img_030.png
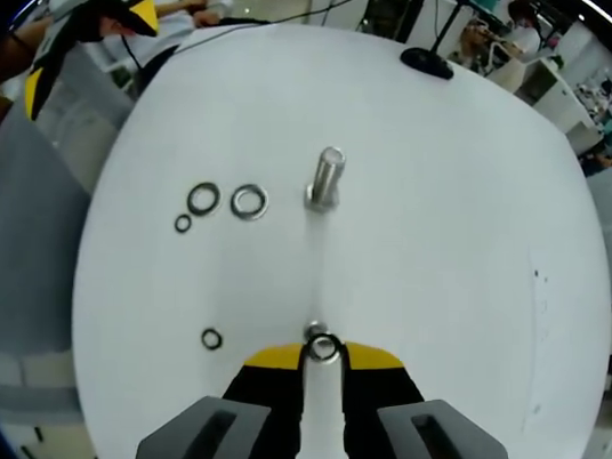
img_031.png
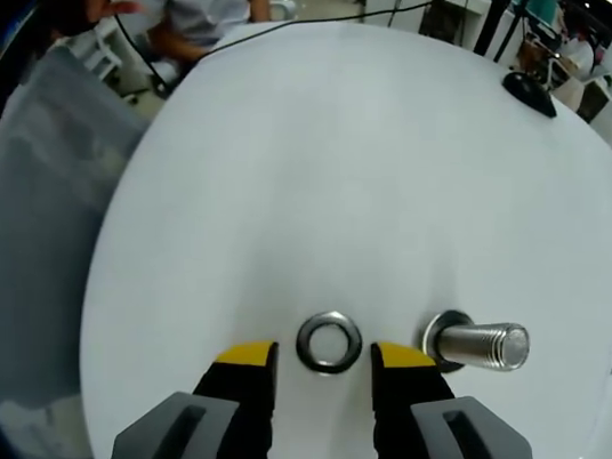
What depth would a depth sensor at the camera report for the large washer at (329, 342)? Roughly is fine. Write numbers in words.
twelve centimetres
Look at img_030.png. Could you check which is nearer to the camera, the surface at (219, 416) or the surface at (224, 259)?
the surface at (219, 416)
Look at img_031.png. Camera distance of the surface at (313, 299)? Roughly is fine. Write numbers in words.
thirteen centimetres
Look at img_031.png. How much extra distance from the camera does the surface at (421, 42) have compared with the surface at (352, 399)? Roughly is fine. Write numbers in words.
thirteen centimetres
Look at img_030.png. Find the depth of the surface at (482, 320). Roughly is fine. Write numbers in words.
twenty centimetres
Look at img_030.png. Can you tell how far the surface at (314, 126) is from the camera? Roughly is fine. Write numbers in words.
twenty-five centimetres
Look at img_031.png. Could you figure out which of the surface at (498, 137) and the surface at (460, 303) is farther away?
the surface at (498, 137)
